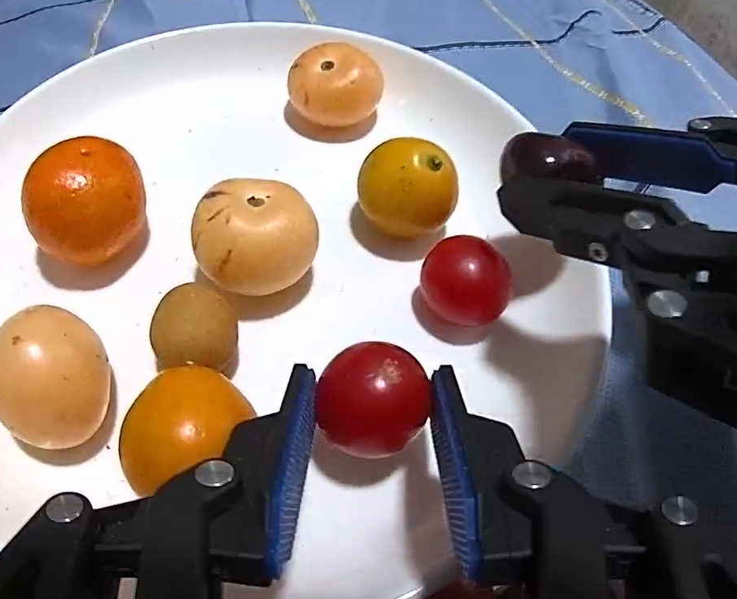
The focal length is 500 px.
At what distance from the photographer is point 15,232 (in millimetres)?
164

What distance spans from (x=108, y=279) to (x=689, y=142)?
19.6 cm

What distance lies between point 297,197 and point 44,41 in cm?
29.5

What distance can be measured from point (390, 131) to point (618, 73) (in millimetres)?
172

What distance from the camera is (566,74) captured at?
29.5cm

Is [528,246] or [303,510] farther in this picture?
[528,246]

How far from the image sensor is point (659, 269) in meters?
0.087

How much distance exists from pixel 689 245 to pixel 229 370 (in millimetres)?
132

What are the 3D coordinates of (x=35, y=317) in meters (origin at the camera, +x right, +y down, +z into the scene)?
(-0.090, 0.007, 0.113)

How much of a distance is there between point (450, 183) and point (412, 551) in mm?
118

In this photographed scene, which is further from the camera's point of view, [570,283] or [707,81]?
[707,81]

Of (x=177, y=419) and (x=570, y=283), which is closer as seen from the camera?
(x=177, y=419)

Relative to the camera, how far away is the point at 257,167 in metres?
0.203

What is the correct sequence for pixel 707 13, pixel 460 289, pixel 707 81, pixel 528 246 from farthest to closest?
pixel 707 13, pixel 707 81, pixel 528 246, pixel 460 289

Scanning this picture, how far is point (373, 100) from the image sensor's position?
20.9cm

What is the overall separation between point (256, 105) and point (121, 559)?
0.690 feet

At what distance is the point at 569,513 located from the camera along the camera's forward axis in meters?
0.069

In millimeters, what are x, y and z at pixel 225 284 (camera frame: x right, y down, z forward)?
(-44, -4, 148)

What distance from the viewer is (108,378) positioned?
129 millimetres

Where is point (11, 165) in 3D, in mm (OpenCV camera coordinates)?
(-154, -54, 168)

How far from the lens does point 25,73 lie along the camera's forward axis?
0.251 m

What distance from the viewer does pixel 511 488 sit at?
0.076 metres

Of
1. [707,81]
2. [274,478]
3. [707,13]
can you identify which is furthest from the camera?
[707,13]
